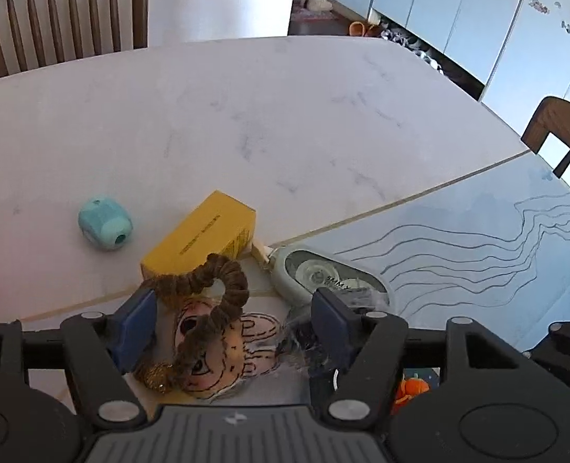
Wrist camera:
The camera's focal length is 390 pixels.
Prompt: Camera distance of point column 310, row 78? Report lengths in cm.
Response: 40

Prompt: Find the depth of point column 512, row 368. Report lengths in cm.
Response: 7

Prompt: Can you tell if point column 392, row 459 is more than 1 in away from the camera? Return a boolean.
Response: True

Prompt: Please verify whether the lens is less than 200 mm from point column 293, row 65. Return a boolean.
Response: False

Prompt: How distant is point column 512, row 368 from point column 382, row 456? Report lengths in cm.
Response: 5

